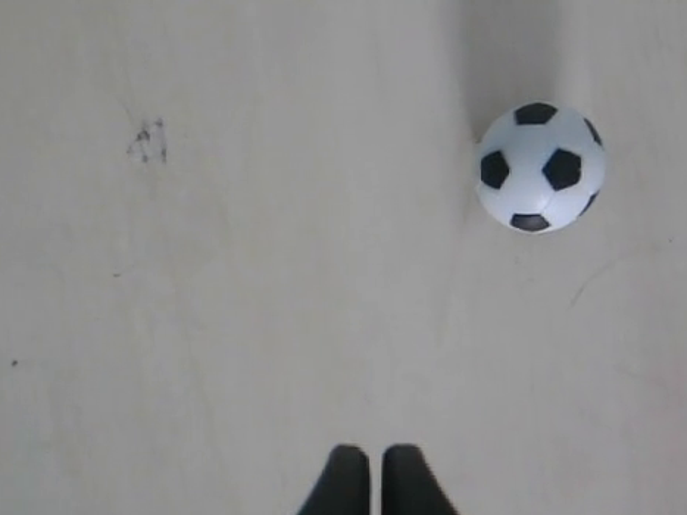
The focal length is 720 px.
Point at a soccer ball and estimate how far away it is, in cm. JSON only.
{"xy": [542, 153], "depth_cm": 18.5}
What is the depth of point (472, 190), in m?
0.218
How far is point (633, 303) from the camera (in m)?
0.230
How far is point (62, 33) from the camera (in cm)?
19.6
